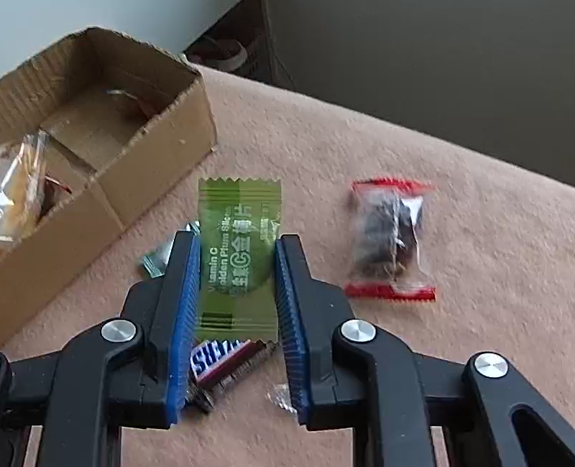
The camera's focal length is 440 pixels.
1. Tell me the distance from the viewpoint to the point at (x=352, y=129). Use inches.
roughly 12.6 inches
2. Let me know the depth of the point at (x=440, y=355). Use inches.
roughly 9.0 inches
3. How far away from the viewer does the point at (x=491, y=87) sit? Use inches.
roughly 26.8 inches
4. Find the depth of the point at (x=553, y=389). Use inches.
roughly 8.2 inches
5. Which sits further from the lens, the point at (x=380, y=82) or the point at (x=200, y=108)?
the point at (x=380, y=82)
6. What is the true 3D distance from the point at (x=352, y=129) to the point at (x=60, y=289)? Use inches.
roughly 9.2 inches
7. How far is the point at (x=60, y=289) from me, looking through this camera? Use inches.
roughly 10.2 inches
